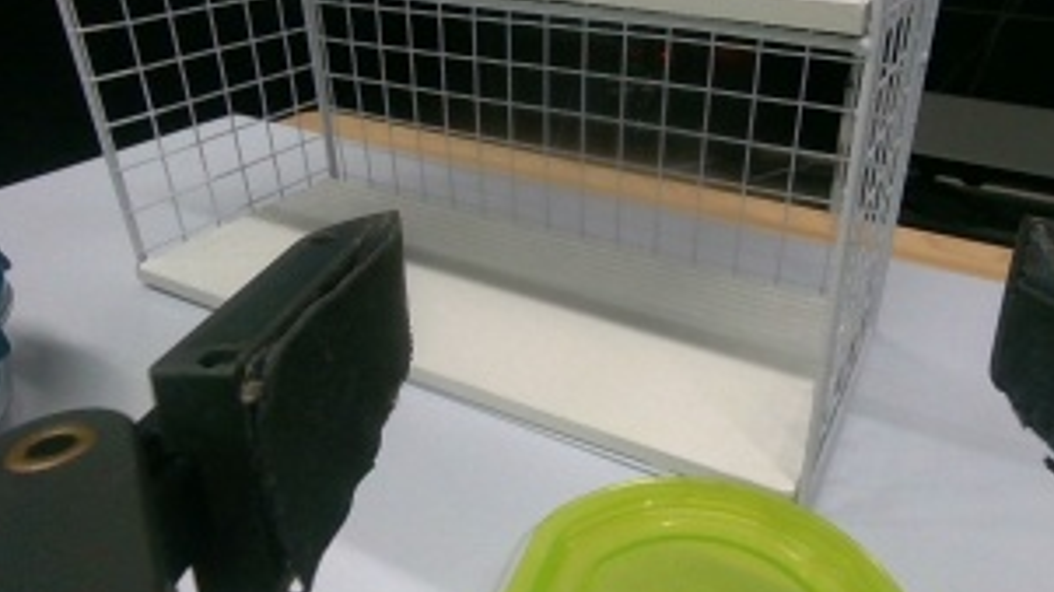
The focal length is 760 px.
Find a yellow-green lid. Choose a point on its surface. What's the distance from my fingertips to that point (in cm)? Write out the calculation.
Where the fingertips would meet: pixel (685, 268), depth ~ 11.2 cm
Yellow-green lid: pixel (698, 562), depth ~ 21.1 cm
Ahead = object depth - fingertip depth = 21.1 - 11.2 = 9.9 cm
Right of the fingertips ~ 1.1 cm
Down from the fingertips ~ 8.7 cm
Straight-line distance = sqrt(ahead**2 + right**2 + down**2) = sqrt(9.9**2 + 1.1**2 + 8.7**2) = 13.2 cm
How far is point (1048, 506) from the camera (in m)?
0.307
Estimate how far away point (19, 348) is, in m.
0.387
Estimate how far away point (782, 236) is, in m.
0.515
